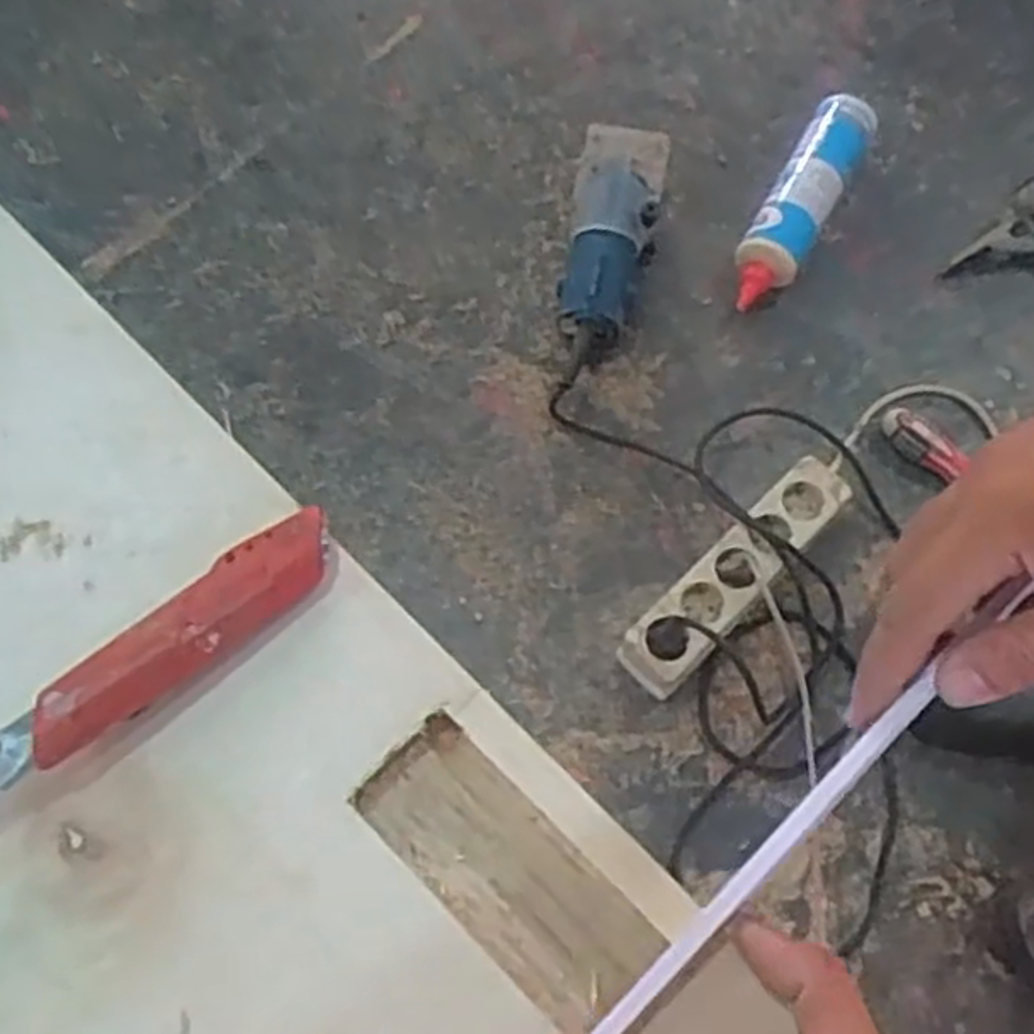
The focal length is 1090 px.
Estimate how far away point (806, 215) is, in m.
1.089
